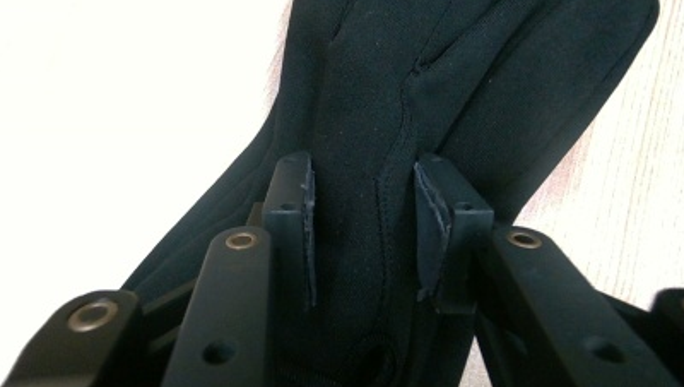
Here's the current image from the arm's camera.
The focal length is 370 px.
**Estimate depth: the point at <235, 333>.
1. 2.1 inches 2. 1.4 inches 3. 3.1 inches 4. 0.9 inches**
1.

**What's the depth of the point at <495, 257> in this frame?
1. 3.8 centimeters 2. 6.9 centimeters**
2.

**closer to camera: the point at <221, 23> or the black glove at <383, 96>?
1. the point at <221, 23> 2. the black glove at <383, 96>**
2.

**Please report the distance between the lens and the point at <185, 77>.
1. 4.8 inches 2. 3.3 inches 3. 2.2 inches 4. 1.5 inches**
1.

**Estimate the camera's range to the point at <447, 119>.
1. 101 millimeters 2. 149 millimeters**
1.

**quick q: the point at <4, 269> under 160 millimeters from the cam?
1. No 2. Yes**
2.

